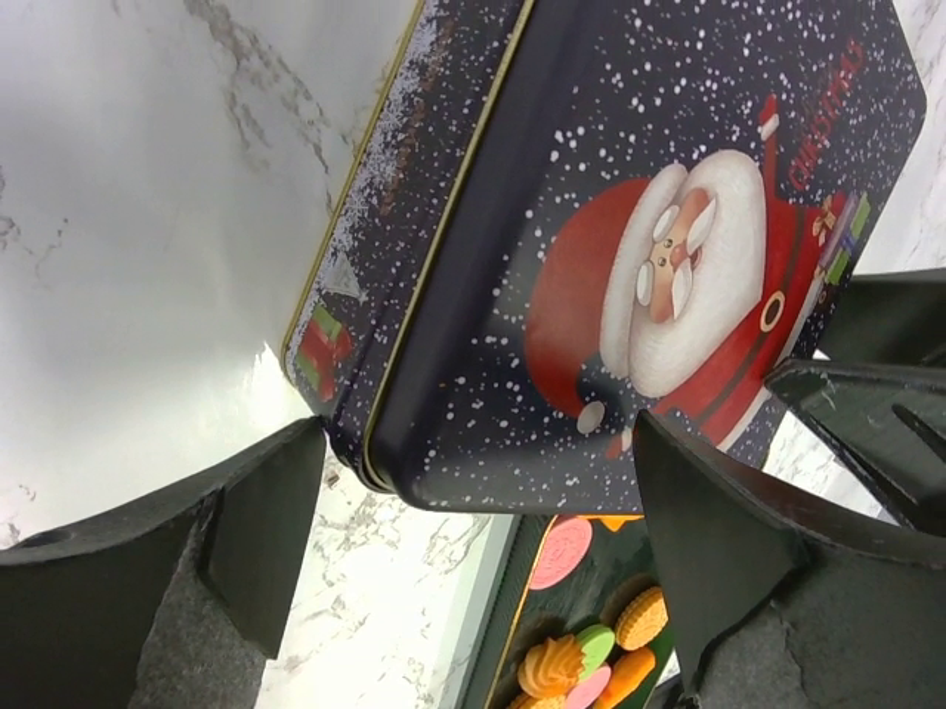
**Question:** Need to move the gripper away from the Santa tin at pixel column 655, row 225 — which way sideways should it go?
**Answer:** left

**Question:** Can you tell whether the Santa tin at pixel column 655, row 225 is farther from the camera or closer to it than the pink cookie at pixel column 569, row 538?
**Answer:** closer

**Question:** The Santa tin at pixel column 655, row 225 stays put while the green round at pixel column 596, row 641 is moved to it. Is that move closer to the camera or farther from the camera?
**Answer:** closer

